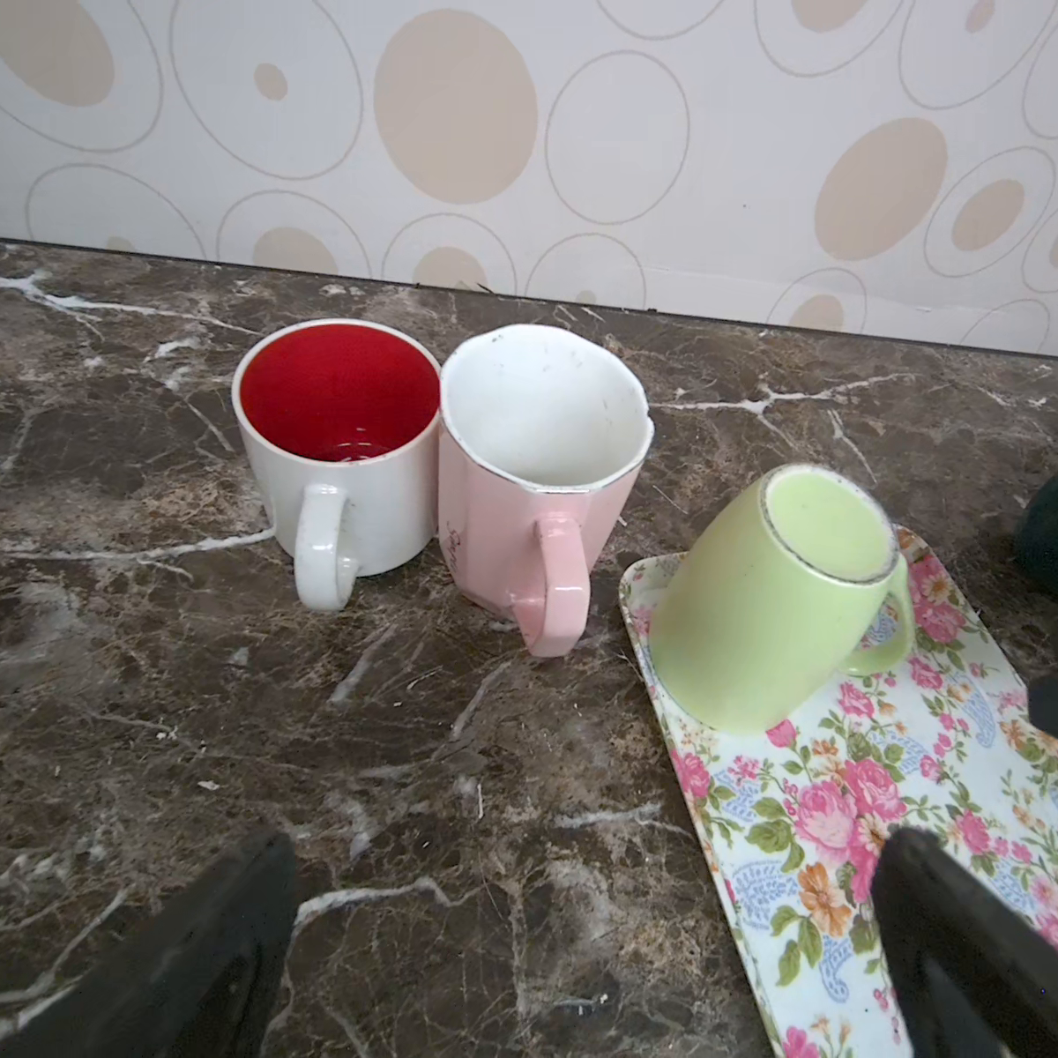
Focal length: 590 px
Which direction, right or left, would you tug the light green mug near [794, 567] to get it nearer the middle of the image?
left

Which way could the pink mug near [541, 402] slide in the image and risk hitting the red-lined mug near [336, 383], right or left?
left

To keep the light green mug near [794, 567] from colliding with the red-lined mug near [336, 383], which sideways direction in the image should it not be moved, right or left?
left

